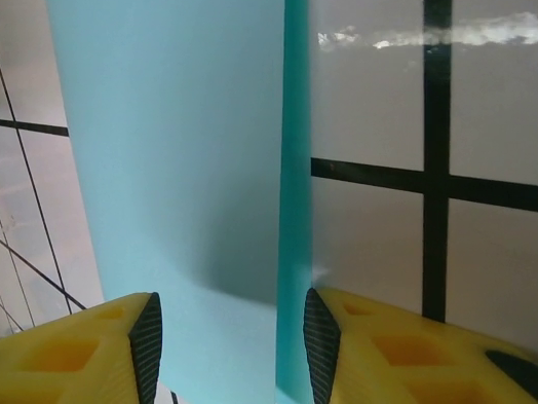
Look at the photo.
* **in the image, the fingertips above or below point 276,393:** Above.
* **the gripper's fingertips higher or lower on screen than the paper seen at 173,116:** Lower.
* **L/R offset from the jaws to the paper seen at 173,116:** 1.6 cm to the left.
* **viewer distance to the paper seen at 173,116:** 10.7 cm.
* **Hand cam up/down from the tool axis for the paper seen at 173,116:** Up.
